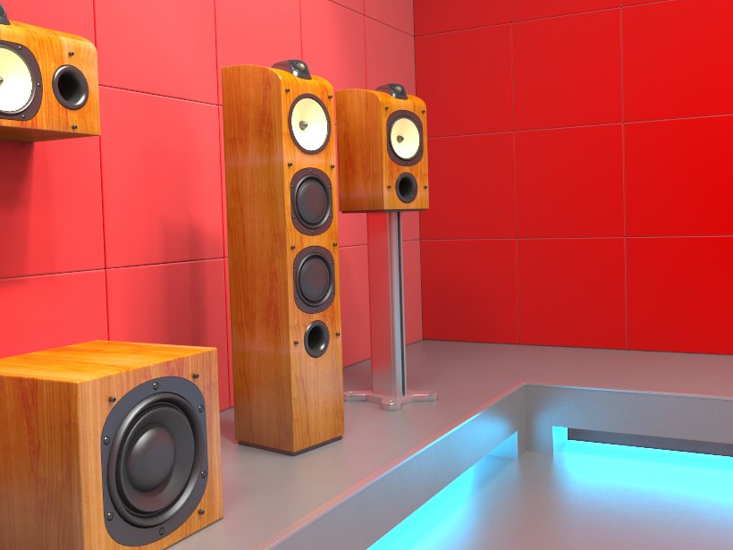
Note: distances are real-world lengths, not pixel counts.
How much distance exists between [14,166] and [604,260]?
2468mm

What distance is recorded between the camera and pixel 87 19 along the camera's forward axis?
6.98 feet

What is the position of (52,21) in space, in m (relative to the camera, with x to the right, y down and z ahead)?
(-0.80, -0.64, 2.03)

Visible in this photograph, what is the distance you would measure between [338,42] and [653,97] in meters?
1.37

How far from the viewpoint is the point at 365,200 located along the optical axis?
2579 mm

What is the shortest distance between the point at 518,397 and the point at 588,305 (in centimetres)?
91

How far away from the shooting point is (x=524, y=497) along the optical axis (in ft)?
7.99

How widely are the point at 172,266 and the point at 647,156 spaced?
2088 mm

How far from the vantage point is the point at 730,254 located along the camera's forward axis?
3237 millimetres

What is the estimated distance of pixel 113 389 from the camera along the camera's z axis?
1.43 m

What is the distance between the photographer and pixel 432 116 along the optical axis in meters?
3.85

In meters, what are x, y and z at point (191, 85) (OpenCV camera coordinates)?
(-0.55, -0.59, 2.48)

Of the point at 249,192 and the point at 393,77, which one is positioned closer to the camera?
the point at 249,192

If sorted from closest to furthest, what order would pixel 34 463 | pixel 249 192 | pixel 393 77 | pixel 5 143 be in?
pixel 34 463 < pixel 5 143 < pixel 249 192 < pixel 393 77

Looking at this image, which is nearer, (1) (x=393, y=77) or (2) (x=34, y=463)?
(2) (x=34, y=463)

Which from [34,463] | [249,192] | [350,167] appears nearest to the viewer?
[34,463]

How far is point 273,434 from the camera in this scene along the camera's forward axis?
214 cm

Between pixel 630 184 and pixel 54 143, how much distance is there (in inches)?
93.8

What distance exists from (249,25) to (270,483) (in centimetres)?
160

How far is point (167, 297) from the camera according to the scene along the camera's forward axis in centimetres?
241

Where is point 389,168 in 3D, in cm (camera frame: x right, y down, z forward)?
(7, -34, 252)

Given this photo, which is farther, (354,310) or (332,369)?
(354,310)

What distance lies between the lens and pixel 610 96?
11.2 ft
